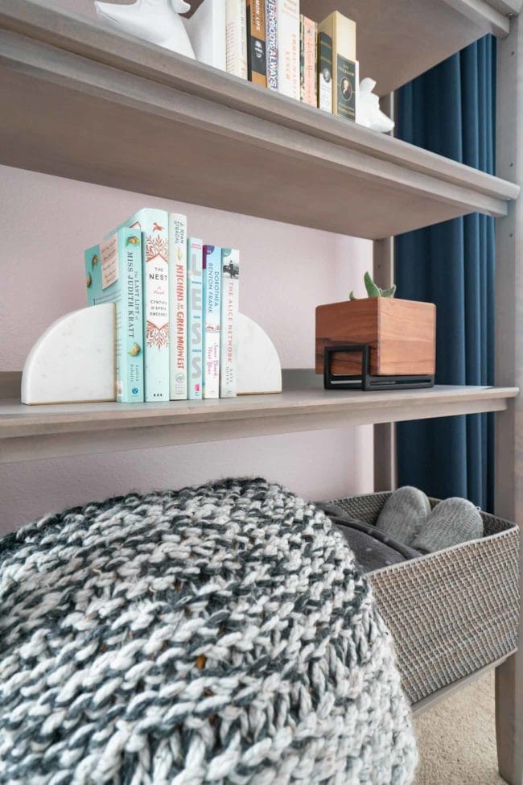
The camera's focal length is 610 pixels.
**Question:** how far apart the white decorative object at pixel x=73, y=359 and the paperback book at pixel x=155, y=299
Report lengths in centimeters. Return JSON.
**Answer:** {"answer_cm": 9.7}

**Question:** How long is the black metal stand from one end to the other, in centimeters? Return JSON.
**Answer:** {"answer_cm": 14.8}

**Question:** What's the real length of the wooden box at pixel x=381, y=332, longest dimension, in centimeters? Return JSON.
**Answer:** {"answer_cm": 15.5}

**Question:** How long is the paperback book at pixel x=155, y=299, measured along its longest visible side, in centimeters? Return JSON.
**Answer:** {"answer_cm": 18.6}

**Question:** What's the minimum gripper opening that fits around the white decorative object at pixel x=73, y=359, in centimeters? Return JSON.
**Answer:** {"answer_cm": 9.2}

